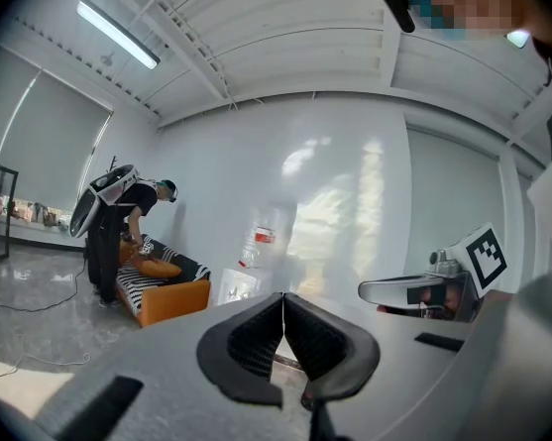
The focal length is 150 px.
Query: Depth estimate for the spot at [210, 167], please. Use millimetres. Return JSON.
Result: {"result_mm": 1695}
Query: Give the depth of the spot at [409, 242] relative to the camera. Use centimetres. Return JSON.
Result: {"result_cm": 95.9}
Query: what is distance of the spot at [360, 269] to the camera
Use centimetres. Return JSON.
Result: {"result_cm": 100.9}
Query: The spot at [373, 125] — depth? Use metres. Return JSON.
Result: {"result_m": 1.132}
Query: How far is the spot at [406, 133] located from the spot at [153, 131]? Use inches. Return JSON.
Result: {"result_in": 162.5}
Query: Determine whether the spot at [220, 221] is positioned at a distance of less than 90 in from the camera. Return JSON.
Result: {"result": true}
